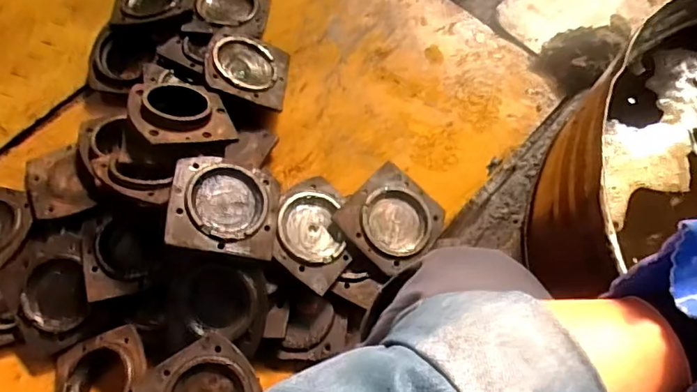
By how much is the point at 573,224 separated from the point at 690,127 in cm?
19.9

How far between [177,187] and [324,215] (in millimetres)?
232

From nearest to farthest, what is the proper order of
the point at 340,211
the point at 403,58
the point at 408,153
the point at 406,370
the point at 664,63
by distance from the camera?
the point at 406,370
the point at 664,63
the point at 340,211
the point at 408,153
the point at 403,58

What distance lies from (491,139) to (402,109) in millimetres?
171

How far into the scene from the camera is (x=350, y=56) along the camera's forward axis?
3.340ft

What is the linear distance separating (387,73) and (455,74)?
0.430 ft

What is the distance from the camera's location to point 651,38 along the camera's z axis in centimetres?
60.1

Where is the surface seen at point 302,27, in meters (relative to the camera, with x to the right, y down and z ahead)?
(-0.095, -0.350, 1.057)

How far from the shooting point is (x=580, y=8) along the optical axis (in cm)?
102.3

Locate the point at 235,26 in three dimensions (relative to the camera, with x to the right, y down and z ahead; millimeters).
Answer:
(-230, -344, 1029)

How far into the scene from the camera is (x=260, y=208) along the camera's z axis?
78.7cm

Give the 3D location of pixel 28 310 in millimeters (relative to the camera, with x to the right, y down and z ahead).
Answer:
(-540, 192, 856)

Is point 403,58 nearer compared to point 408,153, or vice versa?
point 408,153

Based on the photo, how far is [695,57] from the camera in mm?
604

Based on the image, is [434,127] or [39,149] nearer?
[434,127]

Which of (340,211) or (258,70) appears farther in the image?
(258,70)

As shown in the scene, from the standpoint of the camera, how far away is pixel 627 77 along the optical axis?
0.594 m

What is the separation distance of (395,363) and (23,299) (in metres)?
0.862

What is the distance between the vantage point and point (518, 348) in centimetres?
22.7

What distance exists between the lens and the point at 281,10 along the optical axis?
1.076 meters

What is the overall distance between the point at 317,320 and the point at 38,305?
48.7 cm

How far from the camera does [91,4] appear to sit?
3.812 feet

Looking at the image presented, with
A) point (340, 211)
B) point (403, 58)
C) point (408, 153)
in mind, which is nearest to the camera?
point (340, 211)
